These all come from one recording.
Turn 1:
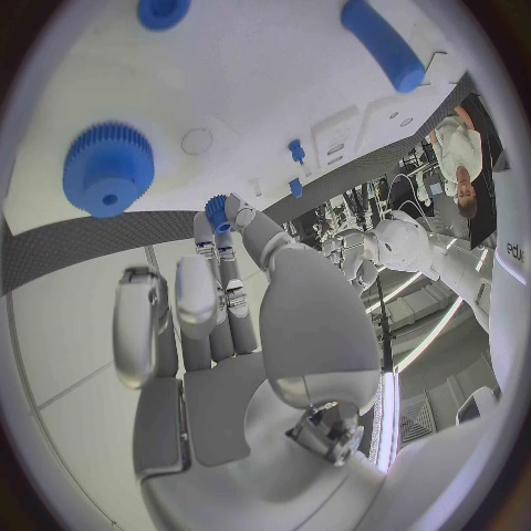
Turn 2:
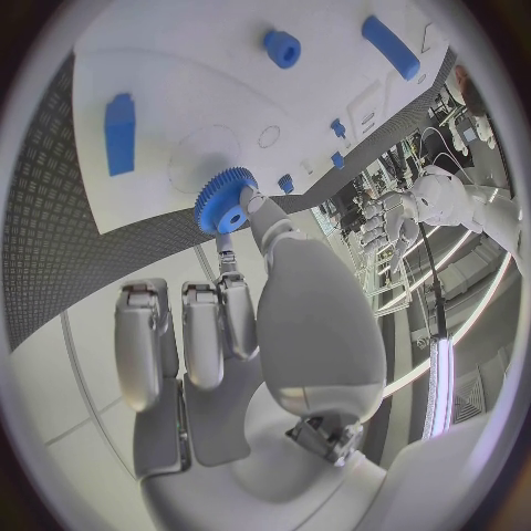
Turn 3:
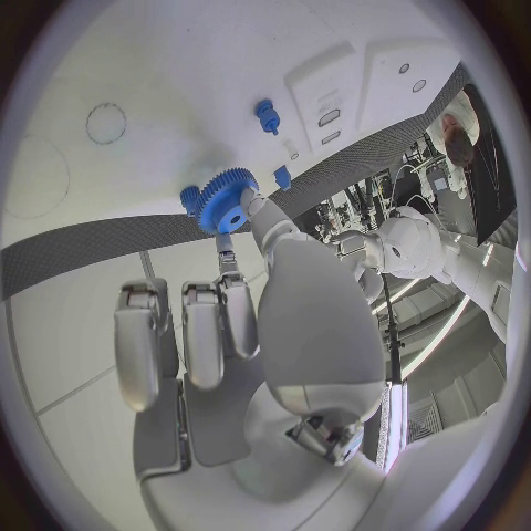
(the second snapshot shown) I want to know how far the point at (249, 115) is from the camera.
Approximately 91 mm
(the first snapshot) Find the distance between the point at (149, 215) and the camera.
Approximately 149 mm
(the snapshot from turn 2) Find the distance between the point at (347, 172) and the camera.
Approximately 431 mm
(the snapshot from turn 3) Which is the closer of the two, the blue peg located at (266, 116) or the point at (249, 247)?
The blue peg located at (266, 116)
